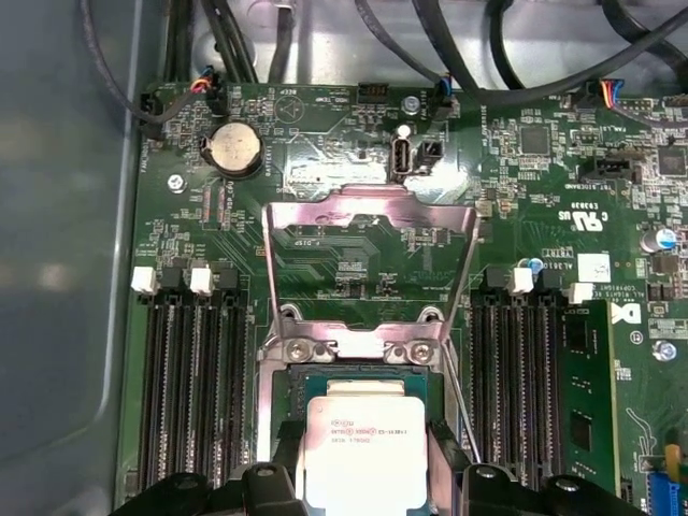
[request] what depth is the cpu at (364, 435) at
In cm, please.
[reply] 15.2 cm.
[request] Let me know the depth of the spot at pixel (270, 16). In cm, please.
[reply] 19.9 cm.
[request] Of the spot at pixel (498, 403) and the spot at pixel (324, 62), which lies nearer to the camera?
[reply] The spot at pixel (498, 403).
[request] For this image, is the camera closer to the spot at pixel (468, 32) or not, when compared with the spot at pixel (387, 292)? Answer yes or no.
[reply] No.
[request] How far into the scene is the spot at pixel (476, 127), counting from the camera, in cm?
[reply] 17.7 cm.
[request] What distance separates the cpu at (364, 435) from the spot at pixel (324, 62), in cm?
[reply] 16.0 cm.
